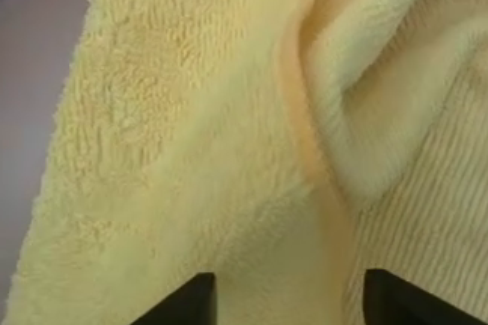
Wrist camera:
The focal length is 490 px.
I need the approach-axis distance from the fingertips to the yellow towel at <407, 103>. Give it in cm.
3.0 centimeters.
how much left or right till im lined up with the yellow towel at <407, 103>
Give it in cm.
3.2 centimeters to the right.
